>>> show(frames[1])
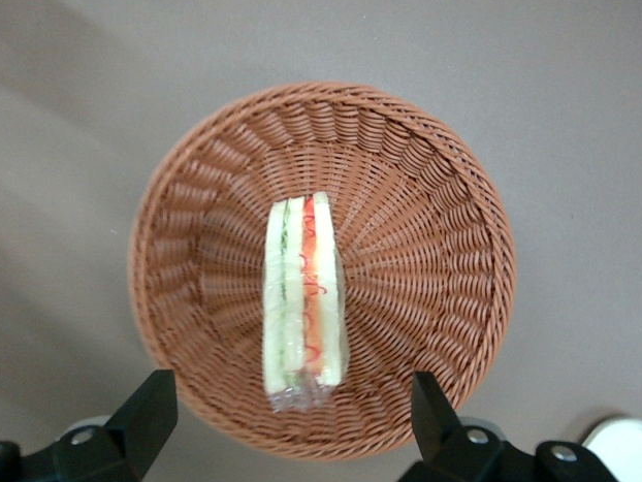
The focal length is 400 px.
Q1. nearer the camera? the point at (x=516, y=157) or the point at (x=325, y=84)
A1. the point at (x=325, y=84)

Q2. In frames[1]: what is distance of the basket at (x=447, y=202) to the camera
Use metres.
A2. 0.316 m

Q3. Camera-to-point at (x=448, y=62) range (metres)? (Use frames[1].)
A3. 0.331 m

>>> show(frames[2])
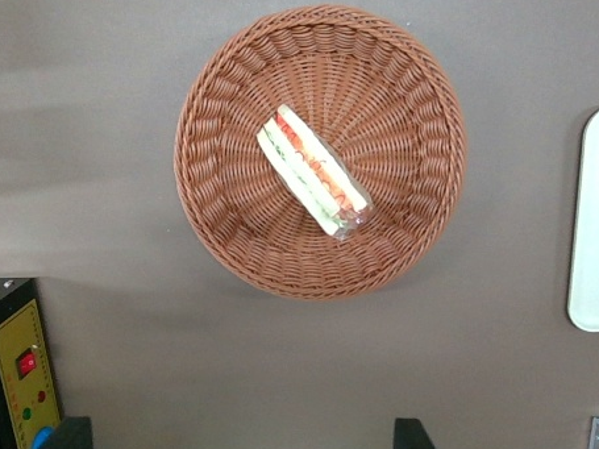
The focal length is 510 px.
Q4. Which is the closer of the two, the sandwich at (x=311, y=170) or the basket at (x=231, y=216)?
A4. the sandwich

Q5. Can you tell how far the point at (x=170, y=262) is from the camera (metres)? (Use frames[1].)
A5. 0.331 m

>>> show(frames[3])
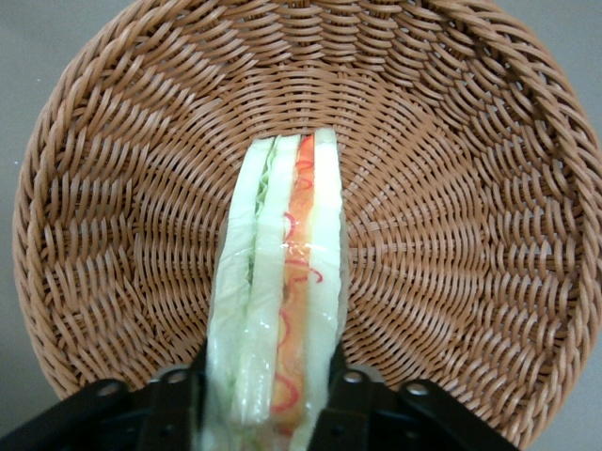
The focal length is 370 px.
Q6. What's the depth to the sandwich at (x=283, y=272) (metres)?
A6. 0.141 m

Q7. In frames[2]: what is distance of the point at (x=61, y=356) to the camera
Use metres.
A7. 0.633 m

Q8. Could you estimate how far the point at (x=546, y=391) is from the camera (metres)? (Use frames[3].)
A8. 0.180 m

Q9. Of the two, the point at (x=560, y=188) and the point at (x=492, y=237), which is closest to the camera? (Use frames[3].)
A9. the point at (x=560, y=188)

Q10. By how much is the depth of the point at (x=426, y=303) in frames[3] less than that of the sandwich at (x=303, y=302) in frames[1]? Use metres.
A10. 0.036 m

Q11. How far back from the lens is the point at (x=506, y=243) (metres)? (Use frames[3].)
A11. 0.209 m

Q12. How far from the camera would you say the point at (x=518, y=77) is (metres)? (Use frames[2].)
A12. 0.555 m

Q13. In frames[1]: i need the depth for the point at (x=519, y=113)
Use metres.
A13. 0.332 m

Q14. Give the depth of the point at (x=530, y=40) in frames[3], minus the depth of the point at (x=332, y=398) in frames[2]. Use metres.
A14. -0.483 m

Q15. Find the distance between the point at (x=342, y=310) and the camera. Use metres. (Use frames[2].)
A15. 0.618 m

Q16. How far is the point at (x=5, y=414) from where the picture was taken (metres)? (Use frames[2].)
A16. 0.521 m

